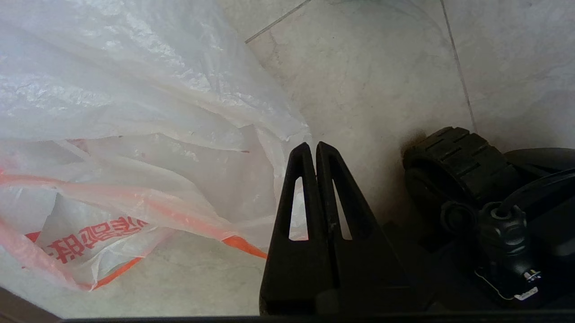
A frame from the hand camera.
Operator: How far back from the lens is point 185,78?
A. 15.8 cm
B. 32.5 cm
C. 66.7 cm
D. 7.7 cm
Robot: A
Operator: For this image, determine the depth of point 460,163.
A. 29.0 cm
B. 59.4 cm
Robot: A
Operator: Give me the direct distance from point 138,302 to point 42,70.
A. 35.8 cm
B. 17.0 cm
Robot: A
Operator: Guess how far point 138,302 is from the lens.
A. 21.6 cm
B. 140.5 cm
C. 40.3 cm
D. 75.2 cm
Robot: C
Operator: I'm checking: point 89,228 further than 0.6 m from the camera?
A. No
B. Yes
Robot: A
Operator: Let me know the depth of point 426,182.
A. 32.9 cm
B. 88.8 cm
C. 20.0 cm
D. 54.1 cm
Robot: A
